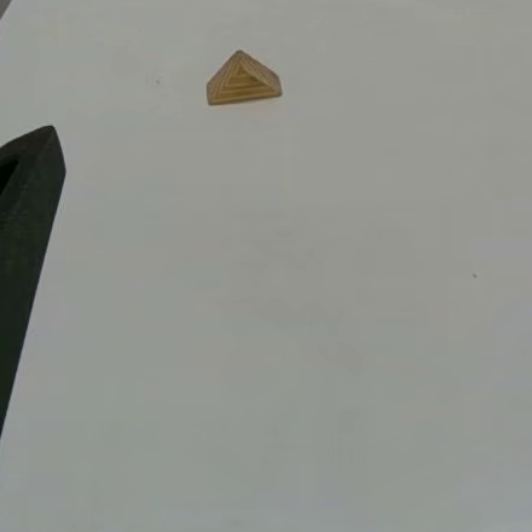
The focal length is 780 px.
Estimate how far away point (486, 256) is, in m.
0.391
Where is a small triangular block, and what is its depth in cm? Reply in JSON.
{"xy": [242, 82], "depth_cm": 50.1}
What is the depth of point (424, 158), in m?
0.450
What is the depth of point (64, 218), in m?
0.428
